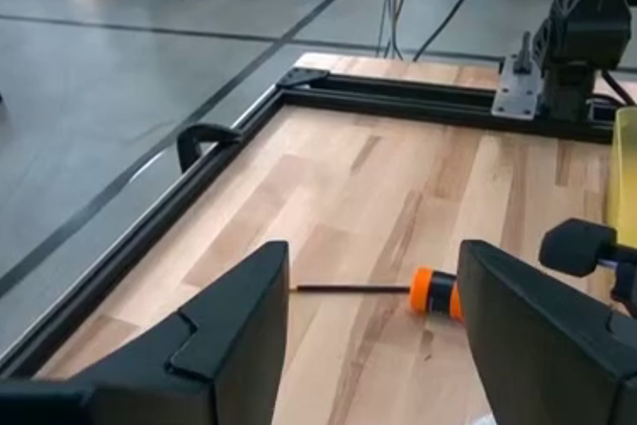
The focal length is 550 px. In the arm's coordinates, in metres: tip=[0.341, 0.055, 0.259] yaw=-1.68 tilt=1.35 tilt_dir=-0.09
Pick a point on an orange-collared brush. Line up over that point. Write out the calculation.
Orange-collared brush: pixel (417, 291)
Where the gripper would land: below the picture
Error right in the picture ≈ 0.043 m
Error up in the picture ≈ 0.236 m
Picture right, in the arm's axes = (cos(yaw), sin(yaw)) = (cos(-1.68), sin(-1.68)) = (-0.109, -0.994)
Picture up, in the arm's axes = (-sin(yaw), cos(yaw)) = (0.994, -0.109)
Move = error right × picture right + error up × picture up = 0.043 × (-0.109, -0.994) + 0.236 × (0.994, -0.109) = (0.230, -0.068) m
New position = tip + move = (0.341, 0.055) + (0.230, -0.068) = (0.571, -0.013) m
Length of the move = √(0.230² + (-0.068)²) = 0.240 m
Lined up before moving (within 0.02 m)? 0.240 ≥ 0.02, so no
